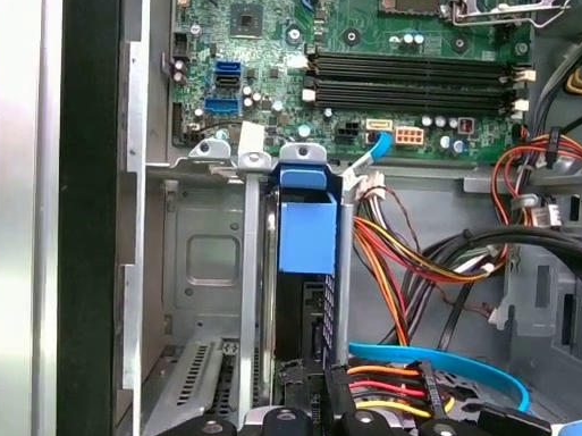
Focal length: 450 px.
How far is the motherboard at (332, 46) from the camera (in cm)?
31.2
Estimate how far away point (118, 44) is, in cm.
14.9
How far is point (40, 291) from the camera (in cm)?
32.6
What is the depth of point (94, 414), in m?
0.153
